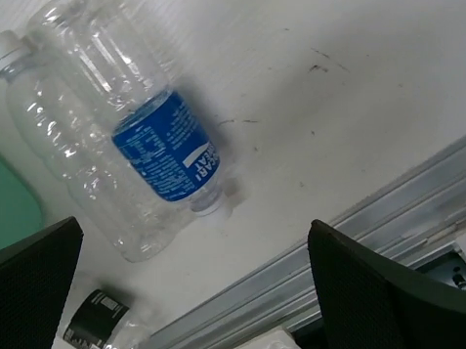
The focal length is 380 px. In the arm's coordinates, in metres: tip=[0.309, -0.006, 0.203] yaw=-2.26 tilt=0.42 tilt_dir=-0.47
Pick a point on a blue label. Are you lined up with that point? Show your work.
Blue label: at (162, 139)
Where the gripper would land: (224, 95)
Error right in the image: about -0.040 m
Error up in the image: about -0.017 m
Image right, in the arm's axes = (cos(yaw), sin(yaw)) = (cos(-2.26), sin(-2.26)) = (-0.636, -0.772)
Image up, in the arm's axes = (-sin(yaw), cos(yaw)) = (0.772, -0.636)
Move = error right * image right + error up * image up = -0.040 * (-0.636, -0.772) + (-0.017) * (0.772, -0.636) = (0.012, 0.042) m
Target = tip + move = (0.309, -0.006) + (0.012, 0.042) = (0.321, 0.036) m
Distance to move = sqrt(0.012^2 + 0.042^2) = 0.044 m
Lined up (within 0.02 m)? 0.044 >= 0.02, so no
